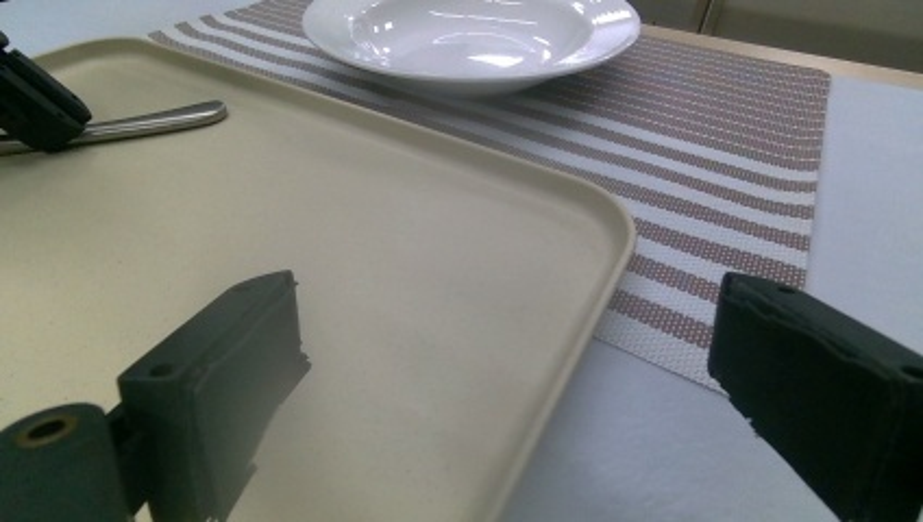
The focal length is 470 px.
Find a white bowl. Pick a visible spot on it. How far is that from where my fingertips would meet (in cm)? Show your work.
Where the fingertips would meet: at (497, 297), depth ~ 11.2 cm
White bowl: at (469, 48), depth ~ 32.2 cm
Forward = object depth - fingertip depth = 32.2 - 11.2 = 21.0 cm
Right of the fingertips ~ -0.2 cm
Down from the fingertips ~ -15.4 cm
Total distance = sqrt(forward**2 + right**2 + down**2) = sqrt(21.0**2 + (-0.2)**2 + (-15.4)**2) = 26.0 cm
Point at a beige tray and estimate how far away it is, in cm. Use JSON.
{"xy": [453, 249], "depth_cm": 18.6}
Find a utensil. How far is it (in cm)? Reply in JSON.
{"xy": [190, 116], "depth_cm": 24.9}
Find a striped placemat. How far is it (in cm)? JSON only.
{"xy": [684, 125], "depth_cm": 26.0}
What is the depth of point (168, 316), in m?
0.163
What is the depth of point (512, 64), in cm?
30.5
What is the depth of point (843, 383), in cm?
6.8
